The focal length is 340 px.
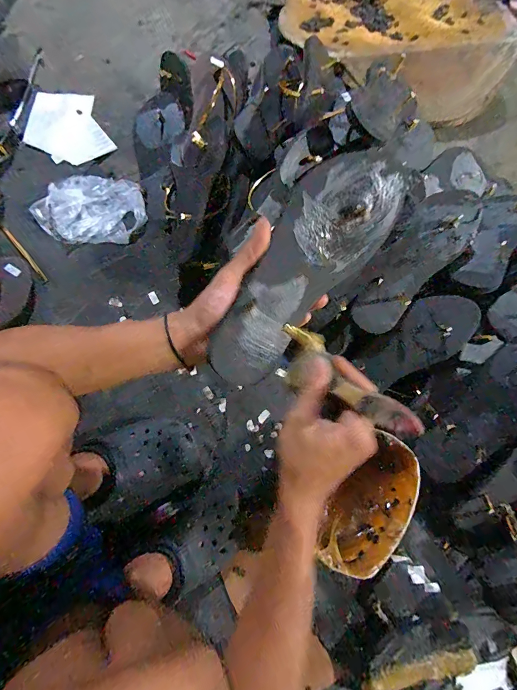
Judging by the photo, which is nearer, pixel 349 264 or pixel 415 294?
pixel 349 264

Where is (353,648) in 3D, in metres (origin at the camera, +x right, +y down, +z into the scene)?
(0.137, 0.437, 0.495)

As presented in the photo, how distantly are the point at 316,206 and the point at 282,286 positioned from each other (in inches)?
3.05

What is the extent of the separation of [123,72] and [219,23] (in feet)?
0.855

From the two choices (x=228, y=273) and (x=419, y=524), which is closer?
(x=228, y=273)

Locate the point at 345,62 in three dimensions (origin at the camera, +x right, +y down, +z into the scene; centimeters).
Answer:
(16.5, -53.6, 65.3)

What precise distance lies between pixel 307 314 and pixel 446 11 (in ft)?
2.719

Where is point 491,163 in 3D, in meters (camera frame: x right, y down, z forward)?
(0.475, -0.370, 0.702)

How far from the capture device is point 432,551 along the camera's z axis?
52.0cm

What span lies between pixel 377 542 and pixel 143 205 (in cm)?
69.0

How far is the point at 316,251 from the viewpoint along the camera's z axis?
321 mm

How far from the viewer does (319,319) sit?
50.6cm

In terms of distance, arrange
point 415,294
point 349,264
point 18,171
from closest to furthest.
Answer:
point 349,264 → point 415,294 → point 18,171

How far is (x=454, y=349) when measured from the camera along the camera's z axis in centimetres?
50.3

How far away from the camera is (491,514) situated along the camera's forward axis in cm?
49.9

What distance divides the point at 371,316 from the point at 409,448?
0.198 m

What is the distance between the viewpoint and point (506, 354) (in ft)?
1.572

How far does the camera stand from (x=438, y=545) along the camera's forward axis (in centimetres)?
52.0

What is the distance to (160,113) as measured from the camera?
0.655 meters

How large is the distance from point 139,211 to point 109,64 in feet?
1.284

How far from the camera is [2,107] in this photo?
703 mm

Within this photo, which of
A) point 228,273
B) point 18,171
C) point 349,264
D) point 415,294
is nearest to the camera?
point 228,273
